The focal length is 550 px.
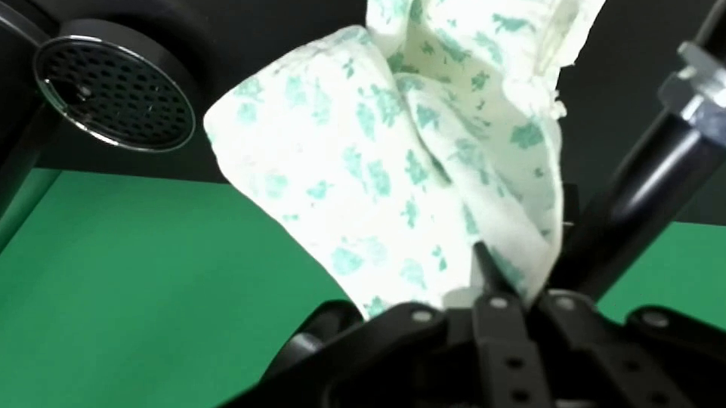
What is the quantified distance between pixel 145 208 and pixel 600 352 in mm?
641

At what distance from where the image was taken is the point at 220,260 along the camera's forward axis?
0.608 meters

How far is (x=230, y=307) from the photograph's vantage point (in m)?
0.576

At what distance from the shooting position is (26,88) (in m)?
0.340

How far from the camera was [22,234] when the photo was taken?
67.9 cm

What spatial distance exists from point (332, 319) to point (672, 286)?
0.438 metres

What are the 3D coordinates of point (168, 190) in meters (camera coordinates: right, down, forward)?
(-0.229, -0.015, 0.675)

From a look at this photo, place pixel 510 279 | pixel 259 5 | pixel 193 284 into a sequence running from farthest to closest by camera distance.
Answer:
pixel 193 284 → pixel 259 5 → pixel 510 279

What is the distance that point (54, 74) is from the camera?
13.07 inches

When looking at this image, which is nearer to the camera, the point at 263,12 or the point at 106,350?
the point at 263,12

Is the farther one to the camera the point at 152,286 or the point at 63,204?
the point at 63,204

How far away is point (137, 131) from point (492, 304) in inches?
12.08

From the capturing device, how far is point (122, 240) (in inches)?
25.39

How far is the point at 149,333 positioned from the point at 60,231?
0.632ft

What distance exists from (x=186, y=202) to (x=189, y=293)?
0.119 meters

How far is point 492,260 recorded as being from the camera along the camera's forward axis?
5.95 inches

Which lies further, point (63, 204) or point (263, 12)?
point (63, 204)

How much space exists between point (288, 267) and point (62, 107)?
0.944ft

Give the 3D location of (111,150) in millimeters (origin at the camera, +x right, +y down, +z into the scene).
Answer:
(-188, -40, 433)

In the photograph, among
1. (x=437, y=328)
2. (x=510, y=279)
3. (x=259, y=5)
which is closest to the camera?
(x=437, y=328)

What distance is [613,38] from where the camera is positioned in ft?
0.964

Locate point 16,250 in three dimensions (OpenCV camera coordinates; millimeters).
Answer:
(-396, 54, 666)

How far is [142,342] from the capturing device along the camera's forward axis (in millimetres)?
571
